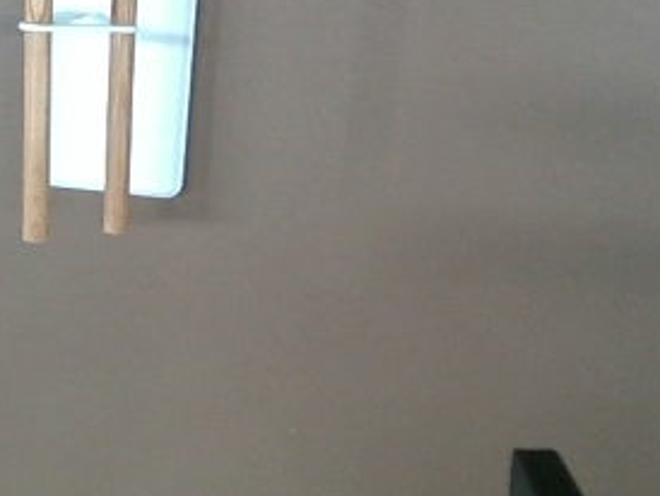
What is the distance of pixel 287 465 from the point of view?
704 mm

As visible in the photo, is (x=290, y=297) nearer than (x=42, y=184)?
No

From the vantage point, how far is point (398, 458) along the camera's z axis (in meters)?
0.701

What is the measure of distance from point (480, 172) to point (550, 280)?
3.62 inches

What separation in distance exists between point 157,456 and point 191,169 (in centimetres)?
21.8

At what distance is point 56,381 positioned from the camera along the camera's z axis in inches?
27.01

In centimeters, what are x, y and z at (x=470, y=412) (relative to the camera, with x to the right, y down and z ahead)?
(10.0, 11.7, 69.0)

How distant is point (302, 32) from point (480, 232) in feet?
0.603

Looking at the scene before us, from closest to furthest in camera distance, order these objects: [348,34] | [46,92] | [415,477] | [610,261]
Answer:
[46,92], [348,34], [610,261], [415,477]

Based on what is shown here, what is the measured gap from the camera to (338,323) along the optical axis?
2.202 ft

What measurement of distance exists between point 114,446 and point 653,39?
0.477m

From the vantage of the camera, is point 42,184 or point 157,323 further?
point 157,323

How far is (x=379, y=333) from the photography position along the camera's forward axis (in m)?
0.673

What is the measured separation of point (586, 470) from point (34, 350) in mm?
409

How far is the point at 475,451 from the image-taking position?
69.8 cm

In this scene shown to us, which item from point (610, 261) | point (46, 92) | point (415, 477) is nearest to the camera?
point (46, 92)

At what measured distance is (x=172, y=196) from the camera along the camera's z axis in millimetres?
637

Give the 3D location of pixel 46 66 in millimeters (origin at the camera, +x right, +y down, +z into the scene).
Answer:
(-154, -99, 494)

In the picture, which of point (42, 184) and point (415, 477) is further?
point (415, 477)

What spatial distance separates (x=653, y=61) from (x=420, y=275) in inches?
8.37

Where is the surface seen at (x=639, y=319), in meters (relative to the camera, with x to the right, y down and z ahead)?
(0.216, 0.048, 0.668)

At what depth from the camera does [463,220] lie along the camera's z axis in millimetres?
648

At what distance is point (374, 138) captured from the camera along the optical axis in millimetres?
632
